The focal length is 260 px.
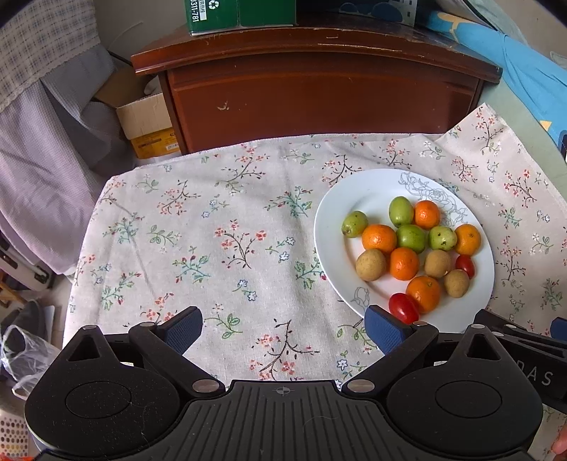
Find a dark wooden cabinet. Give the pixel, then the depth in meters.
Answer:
[319,95], 0.289 meters

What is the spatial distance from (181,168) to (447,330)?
35.4 centimetres

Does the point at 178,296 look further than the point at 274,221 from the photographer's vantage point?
No

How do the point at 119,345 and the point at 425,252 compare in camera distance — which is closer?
the point at 119,345

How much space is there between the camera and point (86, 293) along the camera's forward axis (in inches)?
8.83

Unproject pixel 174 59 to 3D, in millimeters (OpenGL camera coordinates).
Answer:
(-117, 197, -213)

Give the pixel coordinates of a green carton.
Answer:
[241,12]

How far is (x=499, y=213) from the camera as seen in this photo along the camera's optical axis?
268 mm

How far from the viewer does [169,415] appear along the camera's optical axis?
0.152 ft

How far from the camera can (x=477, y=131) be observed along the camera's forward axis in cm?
28.1

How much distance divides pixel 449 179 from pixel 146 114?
1.648 ft

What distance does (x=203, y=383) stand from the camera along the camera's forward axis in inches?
2.43

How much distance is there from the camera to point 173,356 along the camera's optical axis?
0.073 meters

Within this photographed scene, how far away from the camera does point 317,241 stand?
240 mm

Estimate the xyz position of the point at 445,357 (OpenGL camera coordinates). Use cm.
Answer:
(6.1, -4.2, -7.9)

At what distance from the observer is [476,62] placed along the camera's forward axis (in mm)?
219

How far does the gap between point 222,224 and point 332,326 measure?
15.3cm

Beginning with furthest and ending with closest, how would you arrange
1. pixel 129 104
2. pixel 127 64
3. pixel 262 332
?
pixel 127 64, pixel 129 104, pixel 262 332

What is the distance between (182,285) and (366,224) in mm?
184
